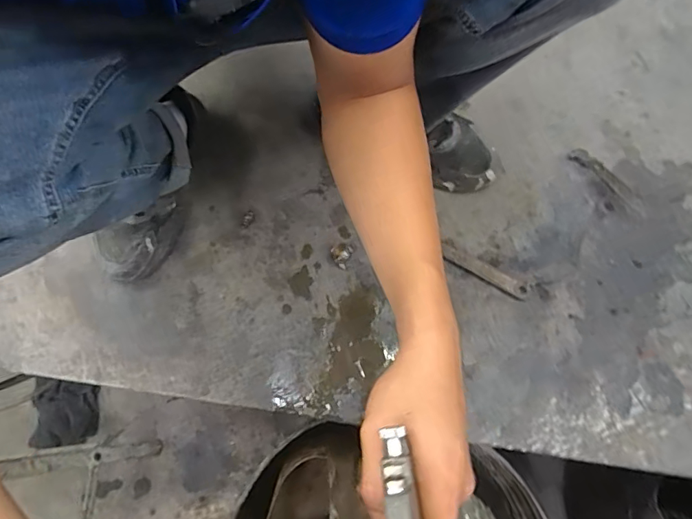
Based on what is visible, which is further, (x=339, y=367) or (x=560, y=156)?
(x=560, y=156)

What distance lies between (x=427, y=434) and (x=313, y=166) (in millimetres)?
537

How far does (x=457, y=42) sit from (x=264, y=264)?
16.70 inches

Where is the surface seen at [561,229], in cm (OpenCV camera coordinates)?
(32.4, -4.5, 71.6)

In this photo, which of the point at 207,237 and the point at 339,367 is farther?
the point at 207,237

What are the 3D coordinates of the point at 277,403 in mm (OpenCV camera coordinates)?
(-93, 195, 641)

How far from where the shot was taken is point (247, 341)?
0.660 meters

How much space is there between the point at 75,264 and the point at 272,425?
62.8 centimetres

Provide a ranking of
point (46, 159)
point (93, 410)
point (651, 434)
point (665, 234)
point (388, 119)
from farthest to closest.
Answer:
1. point (93, 410)
2. point (665, 234)
3. point (651, 434)
4. point (388, 119)
5. point (46, 159)

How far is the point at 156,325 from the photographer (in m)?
0.672

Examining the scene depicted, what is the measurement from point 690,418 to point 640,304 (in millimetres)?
159

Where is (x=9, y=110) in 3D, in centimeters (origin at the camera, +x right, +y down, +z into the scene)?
(-22.3, -9.9, 30.9)

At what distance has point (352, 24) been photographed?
0.312 meters

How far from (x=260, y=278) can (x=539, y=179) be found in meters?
0.460

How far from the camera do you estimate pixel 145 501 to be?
107.9 centimetres

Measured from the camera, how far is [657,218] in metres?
0.725

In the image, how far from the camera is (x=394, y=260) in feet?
1.152

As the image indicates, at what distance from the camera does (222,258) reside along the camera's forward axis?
70.2 cm

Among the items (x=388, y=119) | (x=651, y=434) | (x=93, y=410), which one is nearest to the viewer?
(x=388, y=119)

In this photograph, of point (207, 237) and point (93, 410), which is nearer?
point (207, 237)

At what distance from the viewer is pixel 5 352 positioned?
657 mm

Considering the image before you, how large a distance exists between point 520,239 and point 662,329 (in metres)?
0.227

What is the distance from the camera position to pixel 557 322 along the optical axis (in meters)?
0.669
